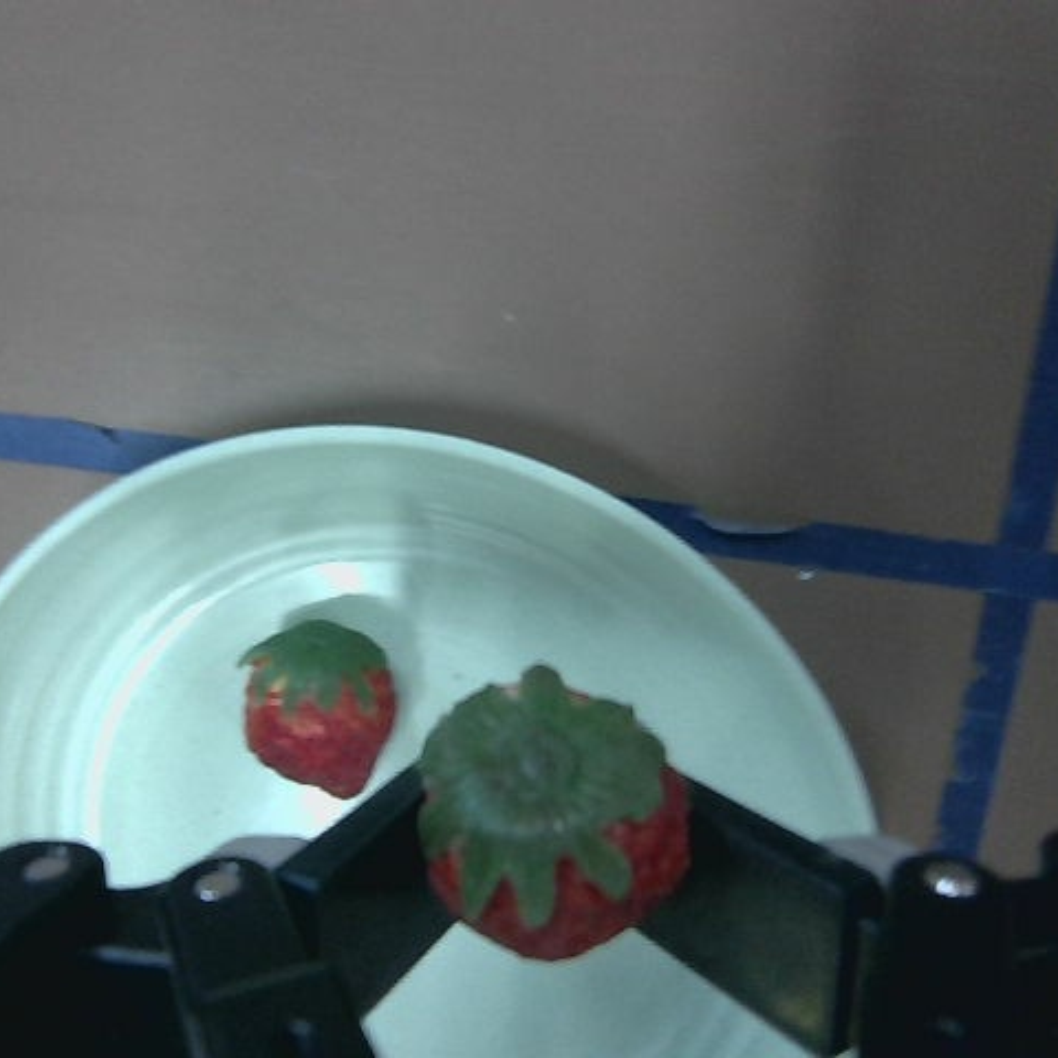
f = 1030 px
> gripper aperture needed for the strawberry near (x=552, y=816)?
About 32 millimetres across.
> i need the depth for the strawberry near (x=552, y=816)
Looks like 121 millimetres.
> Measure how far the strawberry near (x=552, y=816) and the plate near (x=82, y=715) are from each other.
Around 134 millimetres, point to point.
